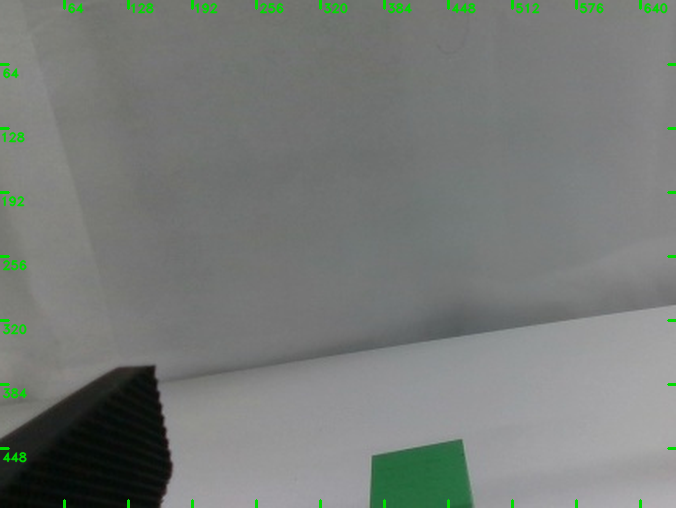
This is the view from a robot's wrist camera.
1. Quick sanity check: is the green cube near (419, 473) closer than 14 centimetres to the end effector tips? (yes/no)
no
